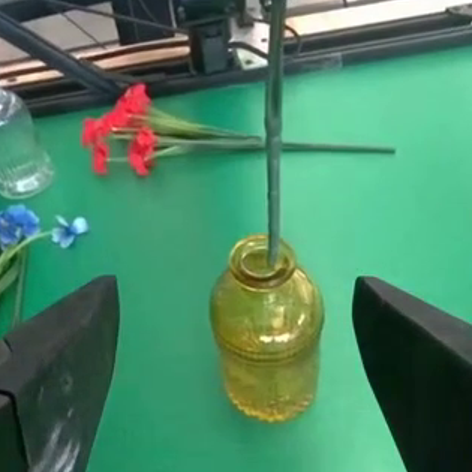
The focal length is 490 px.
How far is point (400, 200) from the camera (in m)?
0.44
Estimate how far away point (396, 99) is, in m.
0.55
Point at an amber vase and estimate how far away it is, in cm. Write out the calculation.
Position in the image: (265, 295)
Edge pixels: (213, 328), (321, 328)
Span in the image = 321 − 213 = 108 px
True span ≈ 5.9 cm
Distance = focal length × true span ÷ span in the image = 490 × 5.9 ÷ 108 = 26.8 cm
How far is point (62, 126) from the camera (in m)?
0.61
